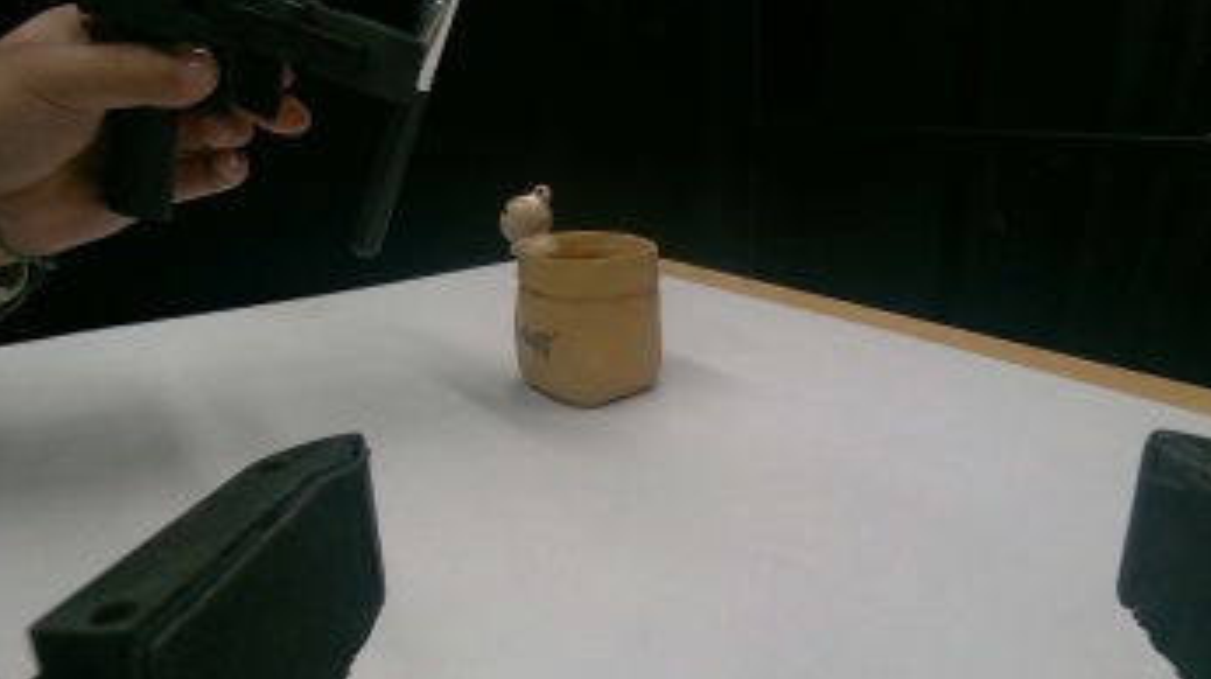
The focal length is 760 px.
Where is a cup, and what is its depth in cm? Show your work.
Location: (593, 320)
Edge pixels: (517, 302), (656, 286)
Apparent size = sqrt((656 - 517)^2 + (302 - 286)^2) = 140 px
Physical size: about 7.3 cm
Distance = focal length * physical size / apparent size = 760 * 7.3 / 140 = 39.6 cm
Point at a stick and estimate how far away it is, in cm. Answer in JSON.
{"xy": [390, 169], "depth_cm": 30.6}
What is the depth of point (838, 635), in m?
0.231
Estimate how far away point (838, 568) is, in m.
0.263
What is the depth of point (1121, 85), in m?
1.393
